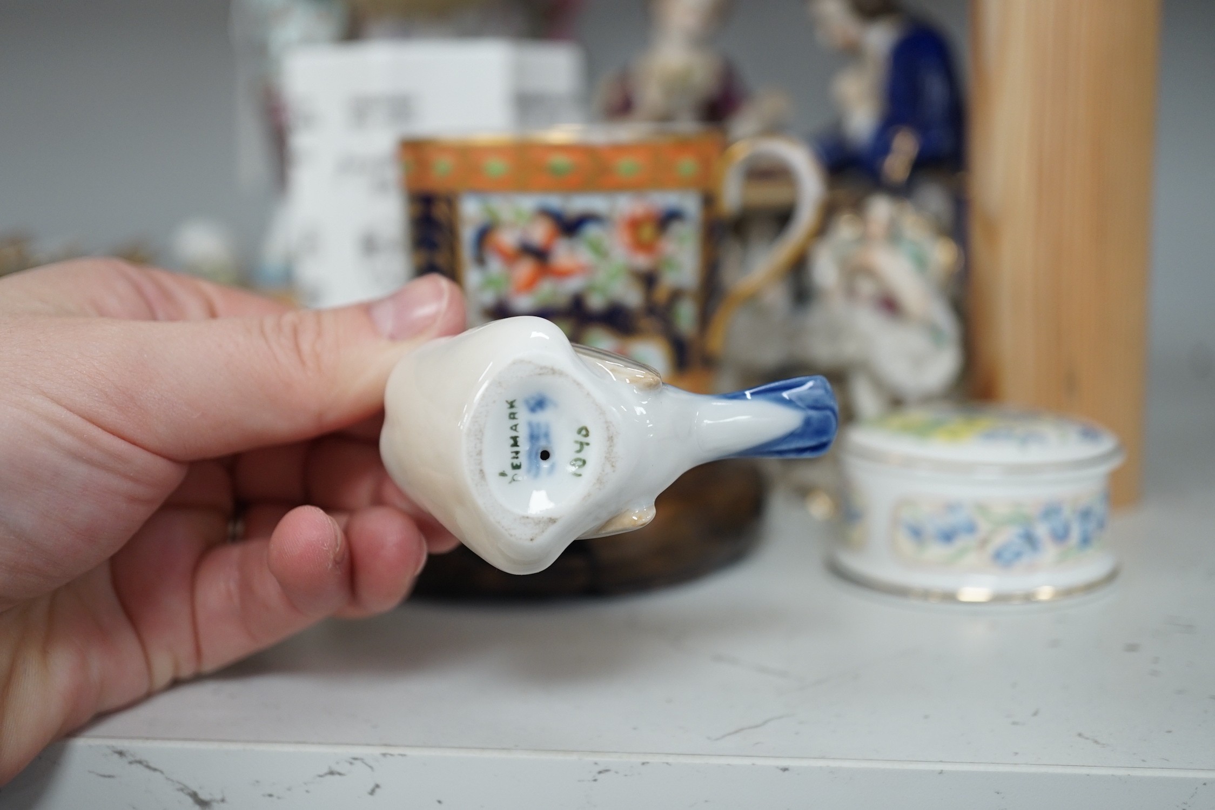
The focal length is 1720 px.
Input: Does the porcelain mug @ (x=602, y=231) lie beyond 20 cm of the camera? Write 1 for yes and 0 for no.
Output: 1
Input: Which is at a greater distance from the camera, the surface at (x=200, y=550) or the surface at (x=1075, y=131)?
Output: The surface at (x=1075, y=131)
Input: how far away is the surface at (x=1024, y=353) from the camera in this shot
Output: 44.0 cm
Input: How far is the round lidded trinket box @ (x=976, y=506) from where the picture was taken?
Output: 38.0 cm
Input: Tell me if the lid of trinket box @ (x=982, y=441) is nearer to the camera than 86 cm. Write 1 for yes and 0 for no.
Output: 1
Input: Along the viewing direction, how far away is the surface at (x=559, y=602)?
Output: 39.2 cm
